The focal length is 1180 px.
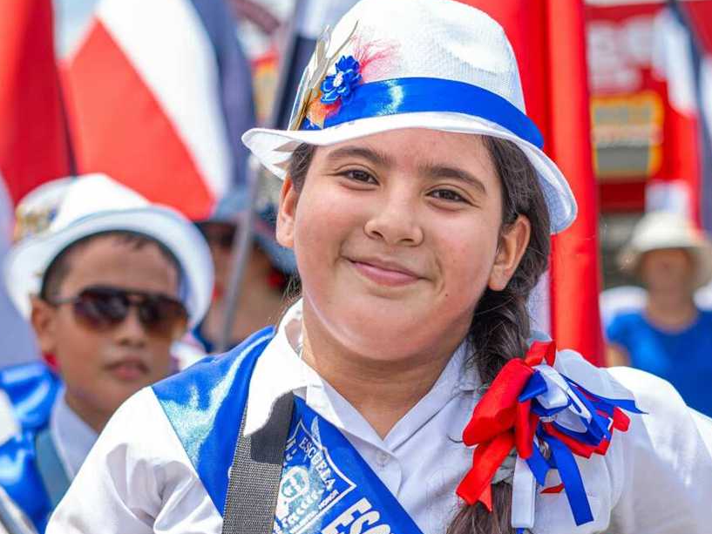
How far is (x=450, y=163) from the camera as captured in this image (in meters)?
1.66

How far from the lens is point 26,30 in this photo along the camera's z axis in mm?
4238

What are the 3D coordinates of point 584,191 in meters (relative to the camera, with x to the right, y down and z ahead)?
(0.51, -0.17, 2.64)

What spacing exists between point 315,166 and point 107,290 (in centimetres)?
140

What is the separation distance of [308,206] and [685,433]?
654 millimetres

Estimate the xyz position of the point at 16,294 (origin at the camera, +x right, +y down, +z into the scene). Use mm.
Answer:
(-907, 75, 3212)

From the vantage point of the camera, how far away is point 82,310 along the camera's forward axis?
2984mm

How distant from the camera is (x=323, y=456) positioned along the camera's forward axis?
67.3 inches

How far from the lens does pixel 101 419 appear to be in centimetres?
293

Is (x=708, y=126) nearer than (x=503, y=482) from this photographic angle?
No

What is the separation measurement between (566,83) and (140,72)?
7.95ft

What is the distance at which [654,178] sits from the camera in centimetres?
950

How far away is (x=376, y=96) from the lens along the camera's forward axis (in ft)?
5.45

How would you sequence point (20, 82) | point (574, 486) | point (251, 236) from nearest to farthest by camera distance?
point (574, 486) < point (251, 236) < point (20, 82)

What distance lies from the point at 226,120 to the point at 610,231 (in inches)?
593

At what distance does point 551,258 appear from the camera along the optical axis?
212 centimetres

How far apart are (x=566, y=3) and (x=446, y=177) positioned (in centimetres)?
128

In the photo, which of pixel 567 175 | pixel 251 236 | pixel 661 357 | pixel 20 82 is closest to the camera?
pixel 567 175

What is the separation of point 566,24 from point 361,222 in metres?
1.32

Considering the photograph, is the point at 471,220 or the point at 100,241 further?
the point at 100,241

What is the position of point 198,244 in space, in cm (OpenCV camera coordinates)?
(-42, -6, 318)

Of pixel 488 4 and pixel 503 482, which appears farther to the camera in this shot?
pixel 488 4

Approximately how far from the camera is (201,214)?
4593 millimetres
